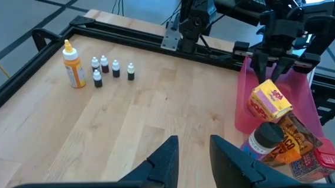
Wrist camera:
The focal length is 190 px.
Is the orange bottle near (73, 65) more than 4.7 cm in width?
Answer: no
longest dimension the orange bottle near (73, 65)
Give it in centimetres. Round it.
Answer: 11
